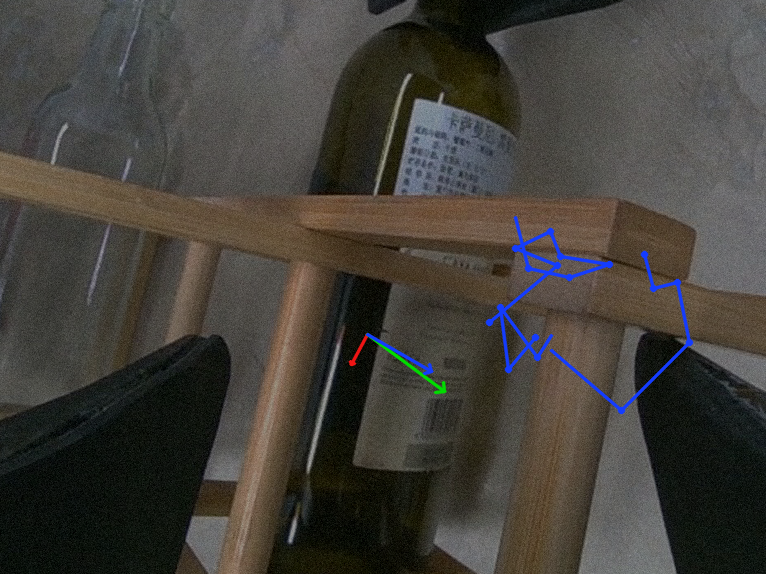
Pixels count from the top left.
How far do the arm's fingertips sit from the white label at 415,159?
4.0 inches
